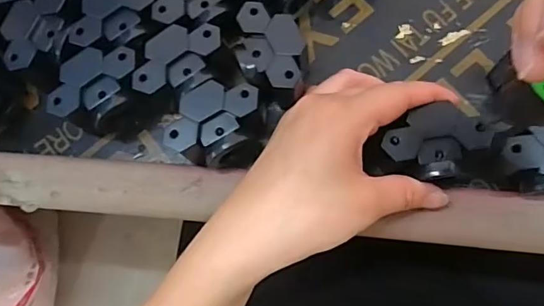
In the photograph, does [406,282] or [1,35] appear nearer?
[1,35]

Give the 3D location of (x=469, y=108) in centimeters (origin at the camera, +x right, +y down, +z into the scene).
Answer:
(10.4, -2.4, 24.4)

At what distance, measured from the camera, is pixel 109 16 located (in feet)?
0.92

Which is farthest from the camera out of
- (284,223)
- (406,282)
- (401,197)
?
(406,282)

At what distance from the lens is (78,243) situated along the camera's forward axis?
40.04 inches

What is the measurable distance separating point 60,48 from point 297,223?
7.18 inches

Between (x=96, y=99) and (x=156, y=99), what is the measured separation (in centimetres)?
4.3

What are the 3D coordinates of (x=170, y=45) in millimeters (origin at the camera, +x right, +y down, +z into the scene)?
(-58, -62, 270)

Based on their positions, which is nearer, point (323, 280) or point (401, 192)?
point (401, 192)

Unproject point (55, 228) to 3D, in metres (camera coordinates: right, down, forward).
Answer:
(-0.442, 0.154, 0.974)

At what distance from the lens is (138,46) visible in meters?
0.27

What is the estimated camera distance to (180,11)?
0.905 feet

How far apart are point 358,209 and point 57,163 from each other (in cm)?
18.9

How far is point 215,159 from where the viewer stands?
268 millimetres

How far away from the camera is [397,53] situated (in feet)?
0.98

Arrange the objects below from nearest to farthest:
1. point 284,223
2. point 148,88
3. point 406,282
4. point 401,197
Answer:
1. point 284,223
2. point 401,197
3. point 148,88
4. point 406,282

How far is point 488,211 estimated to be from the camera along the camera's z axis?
0.865 feet

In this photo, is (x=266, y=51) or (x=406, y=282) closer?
(x=266, y=51)

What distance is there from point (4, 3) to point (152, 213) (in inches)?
6.14

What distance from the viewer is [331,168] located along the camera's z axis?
222 mm

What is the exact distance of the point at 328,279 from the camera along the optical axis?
1.456 feet

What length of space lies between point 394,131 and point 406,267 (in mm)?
229

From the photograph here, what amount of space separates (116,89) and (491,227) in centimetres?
23.0
